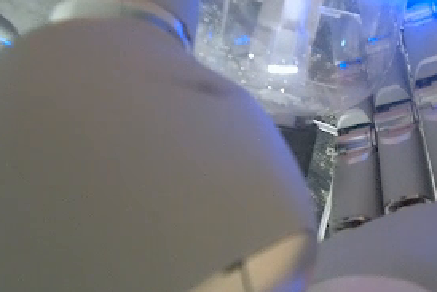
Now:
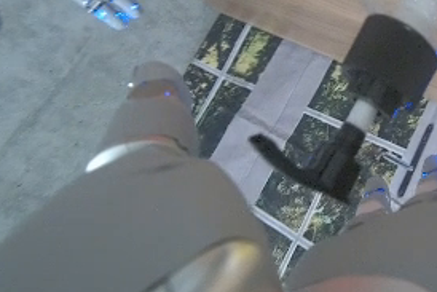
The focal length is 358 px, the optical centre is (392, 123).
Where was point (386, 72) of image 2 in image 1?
moved
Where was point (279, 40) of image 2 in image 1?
out of view
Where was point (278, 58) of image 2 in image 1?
out of view
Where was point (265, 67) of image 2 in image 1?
out of view
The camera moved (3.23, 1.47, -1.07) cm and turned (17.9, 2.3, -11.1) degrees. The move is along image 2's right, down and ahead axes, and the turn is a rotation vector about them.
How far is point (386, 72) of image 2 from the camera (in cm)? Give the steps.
In image 1: it moved, so can't triangulate
Depth: about 11.3 cm
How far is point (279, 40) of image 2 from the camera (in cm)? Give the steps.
In image 1: out of view, so can't triangulate
Depth: about 79.3 cm
